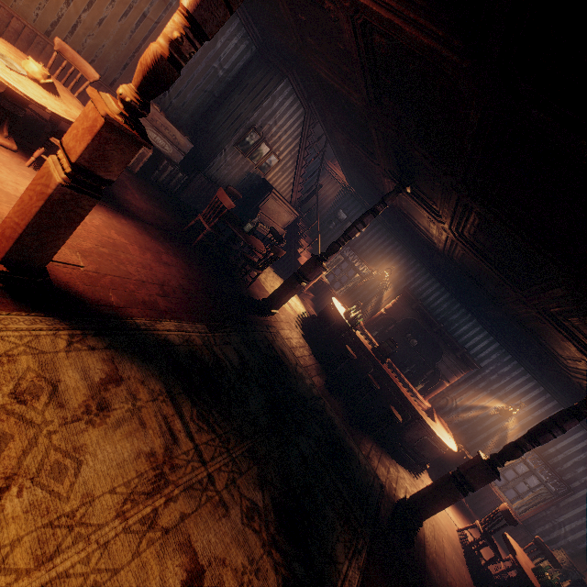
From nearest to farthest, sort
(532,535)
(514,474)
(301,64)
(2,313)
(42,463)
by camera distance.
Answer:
(42,463), (2,313), (301,64), (532,535), (514,474)

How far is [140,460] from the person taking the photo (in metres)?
2.20

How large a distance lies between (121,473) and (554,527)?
11.2 metres

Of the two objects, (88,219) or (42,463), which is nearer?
(42,463)

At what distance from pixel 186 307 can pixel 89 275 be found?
4.25 ft

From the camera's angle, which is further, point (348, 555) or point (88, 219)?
point (88, 219)

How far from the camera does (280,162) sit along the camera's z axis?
8.45m

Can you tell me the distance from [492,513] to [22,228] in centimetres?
887

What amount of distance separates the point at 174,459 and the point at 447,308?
9.31 metres

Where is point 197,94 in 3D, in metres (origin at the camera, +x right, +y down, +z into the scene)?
(-2.28, -4.73, 6.99)

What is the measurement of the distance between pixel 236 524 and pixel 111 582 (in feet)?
3.35

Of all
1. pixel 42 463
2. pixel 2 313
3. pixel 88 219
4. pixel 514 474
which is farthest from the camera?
pixel 514 474

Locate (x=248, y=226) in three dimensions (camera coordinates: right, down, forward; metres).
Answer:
(-1.02, -1.51, 6.57)

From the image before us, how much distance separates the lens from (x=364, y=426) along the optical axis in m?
6.39

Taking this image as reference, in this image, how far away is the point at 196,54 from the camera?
6348 mm

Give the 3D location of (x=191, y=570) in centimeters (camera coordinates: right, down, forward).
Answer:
(-68, 186, 196)

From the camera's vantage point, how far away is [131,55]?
18.8ft

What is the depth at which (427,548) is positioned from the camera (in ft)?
15.7

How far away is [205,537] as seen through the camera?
219 centimetres

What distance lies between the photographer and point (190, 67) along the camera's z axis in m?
6.46

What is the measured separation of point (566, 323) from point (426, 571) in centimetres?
428

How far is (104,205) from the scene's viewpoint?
4.37 metres

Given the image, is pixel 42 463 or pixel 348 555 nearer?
pixel 42 463
